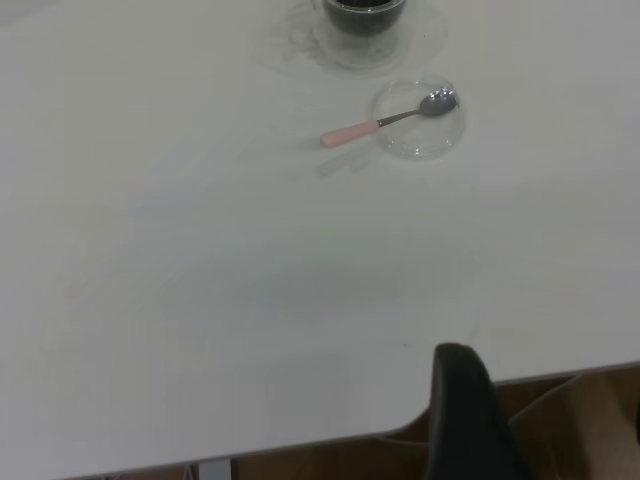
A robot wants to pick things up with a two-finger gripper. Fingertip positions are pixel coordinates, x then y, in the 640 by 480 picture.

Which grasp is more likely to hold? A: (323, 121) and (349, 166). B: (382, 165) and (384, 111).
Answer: A

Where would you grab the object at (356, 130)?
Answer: [[343, 121], [360, 154]]

